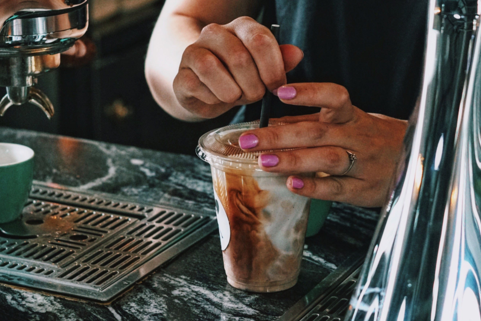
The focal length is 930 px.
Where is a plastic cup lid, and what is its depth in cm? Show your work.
Location: (228, 144)
Edge pixels: (196, 152), (284, 124)
Span in the image = sqrt((284 - 196)^2 + (152 - 124)^2) = 92 px
Actual span ≈ 7.4 cm
Distance from the camera = focal length * actual span / span in the image = 930 * 7.4 / 92 = 74.8 cm
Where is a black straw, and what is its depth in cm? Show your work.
Location: (268, 93)
Edge pixels: (262, 127), (275, 24)
Span in the image = sqrt((275 - 262)^2 + (127 - 24)^2) = 104 px
Actual span ≈ 8.4 cm
Distance from the camera = focal length * actual span / span in the image = 930 * 8.4 / 104 = 75.1 cm
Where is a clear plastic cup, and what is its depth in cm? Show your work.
Location: (254, 214)
Edge pixels: (223, 127), (280, 289)
Span in the image = sqrt((280 - 223)^2 + (289 - 127)^2) = 172 px
Actual span ≈ 13.8 cm
Distance from the camera = focal length * actual span / span in the image = 930 * 13.8 / 172 = 74.6 cm
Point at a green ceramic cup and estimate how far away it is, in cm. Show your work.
Location: (7, 181)
Edge pixels: (0, 223), (13, 143)
Span in the image = sqrt((13 - 0)^2 + (223 - 143)^2) = 81 px
Actual span ≈ 7.5 cm
Distance from the camera = focal length * actual span / span in the image = 930 * 7.5 / 81 = 86.1 cm
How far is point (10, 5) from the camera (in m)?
0.65
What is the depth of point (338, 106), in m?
0.78
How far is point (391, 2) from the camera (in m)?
1.06
